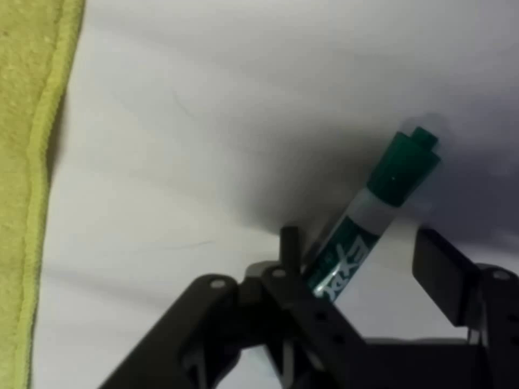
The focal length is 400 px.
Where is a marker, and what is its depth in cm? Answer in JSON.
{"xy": [408, 161], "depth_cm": 14.2}
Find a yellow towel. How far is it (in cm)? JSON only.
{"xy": [7, 38], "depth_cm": 14.0}
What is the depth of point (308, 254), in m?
0.170
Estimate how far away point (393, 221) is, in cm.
16.2
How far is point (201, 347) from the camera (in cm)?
9.4
